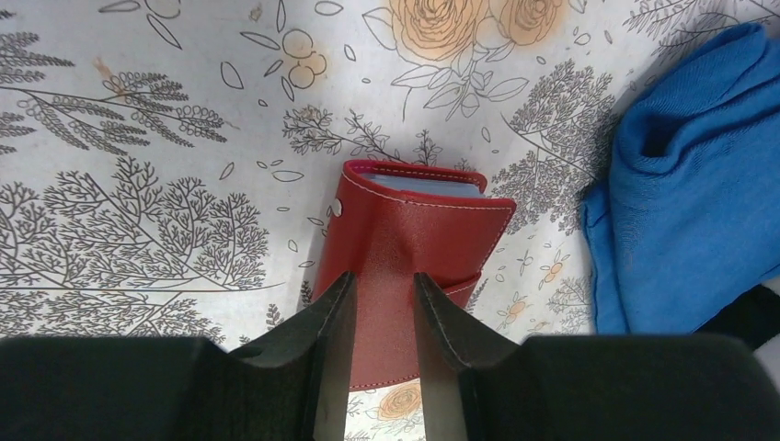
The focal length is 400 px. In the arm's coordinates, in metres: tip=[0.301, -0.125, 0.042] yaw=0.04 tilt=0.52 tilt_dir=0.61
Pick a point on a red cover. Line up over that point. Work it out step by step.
Red cover: at (402, 233)
Spot straight below the gripper: (385, 272)
Gap right in the image ≈ 0.007 m
Gap up in the image ≈ 0.017 m
Image right, in the arm's axes = (cos(yaw), sin(yaw)) = (cos(0.04), sin(0.04)) = (0.999, 0.040)
Image up, in the arm's axes = (-sin(yaw), cos(yaw)) = (-0.040, 0.999)
Move = gap right * image right + gap up * image up = 0.007 * (0.999, 0.040) + 0.017 * (-0.040, 0.999) = (0.006, 0.017) m
Target = tip + move = (0.301, -0.125) + (0.006, 0.017) = (0.307, -0.108) m
Length of the move = sqrt(0.006^2 + 0.017^2) = 0.018 m
Lined up before the move (within 0.02 m)? 0.018 < 0.02, so yes
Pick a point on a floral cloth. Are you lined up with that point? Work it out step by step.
Floral cloth: at (190, 110)
Spot straight below the gripper: (385, 272)
Gap right in the image ≈ -0.051 m
Gap up in the image ≈ 0.061 m
Image right, in the arm's axes = (cos(yaw), sin(yaw)) = (cos(0.04), sin(0.04)) = (0.999, 0.040)
Image up, in the arm's axes = (-sin(yaw), cos(yaw)) = (-0.040, 0.999)
Move = gap right * image right + gap up * image up = -0.051 * (0.999, 0.040) + 0.061 * (-0.040, 0.999) = (-0.053, 0.059) m
Target = tip + move = (0.301, -0.125) + (-0.053, 0.059) = (0.248, -0.066) m
Length of the move = sqrt((-0.053)^2 + 0.059^2) = 0.079 m
Lined up (within 0.02 m)? 0.079 >= 0.02, so no
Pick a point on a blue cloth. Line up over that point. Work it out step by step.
Blue cloth: at (681, 213)
Spot straight below the gripper: (385, 272)
Gap right in the image ≈ 0.180 m
Gap up in the image ≈ -0.019 m (as if seen from straight overhead; perspective puts the point's pixel above the landing spot)
Image right, in the arm's axes = (cos(yaw), sin(yaw)) = (cos(0.04), sin(0.04)) = (0.999, 0.040)
Image up, in the arm's axes = (-sin(yaw), cos(yaw)) = (-0.040, 0.999)
Move = gap right * image right + gap up * image up = 0.180 * (0.999, 0.040) + (-0.019) * (-0.040, 0.999) = (0.181, -0.012) m
Target = tip + move = (0.301, -0.125) + (0.181, -0.012) = (0.482, -0.137) m
Length of the move = sqrt(0.181^2 + (-0.012)^2) = 0.181 m
Lined up before the move (within 0.02 m)? 0.181 >= 0.02, so no
